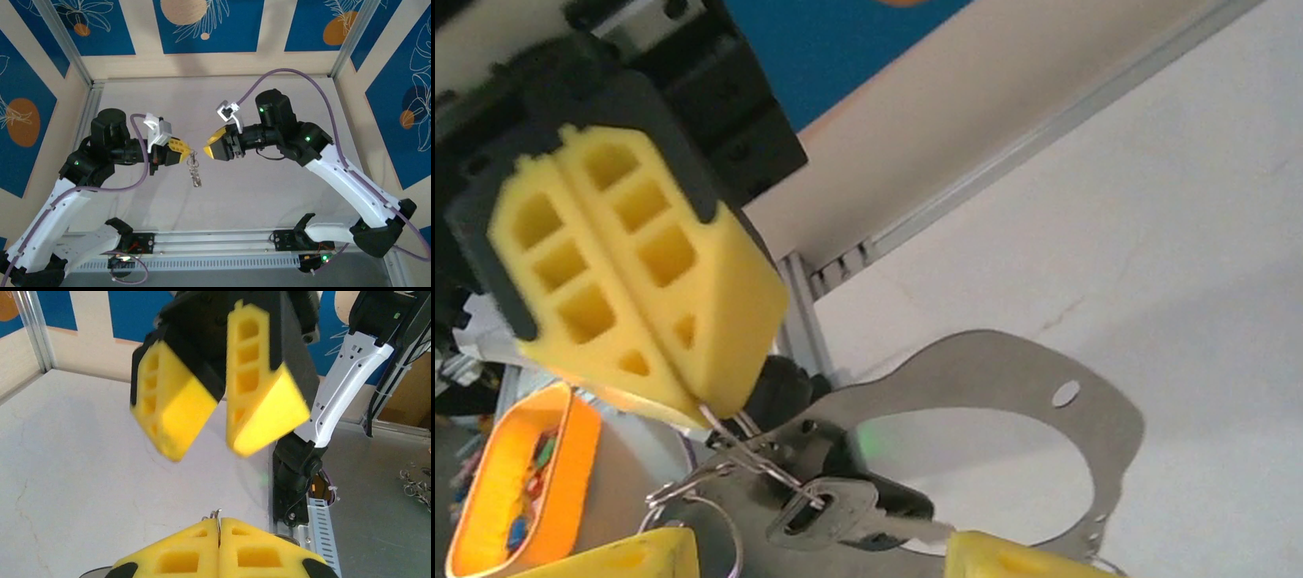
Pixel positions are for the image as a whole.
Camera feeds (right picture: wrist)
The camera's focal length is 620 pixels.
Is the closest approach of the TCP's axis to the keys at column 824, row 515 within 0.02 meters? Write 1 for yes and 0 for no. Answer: 0
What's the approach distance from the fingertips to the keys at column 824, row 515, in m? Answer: 0.043 meters
